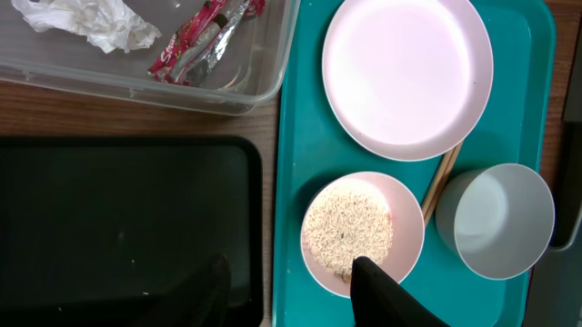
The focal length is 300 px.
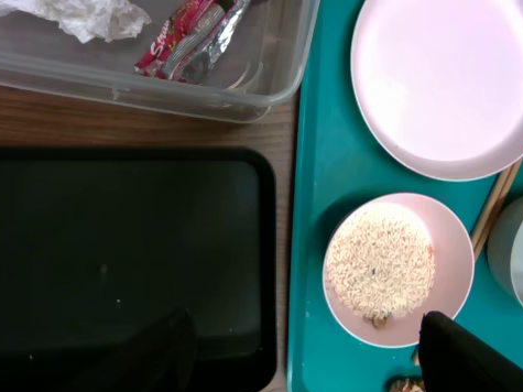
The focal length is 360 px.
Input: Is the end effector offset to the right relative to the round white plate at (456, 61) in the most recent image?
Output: no
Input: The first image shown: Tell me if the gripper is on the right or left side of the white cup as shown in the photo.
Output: left
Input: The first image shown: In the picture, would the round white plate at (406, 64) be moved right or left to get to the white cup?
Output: right
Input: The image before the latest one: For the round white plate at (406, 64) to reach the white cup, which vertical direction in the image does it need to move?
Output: down
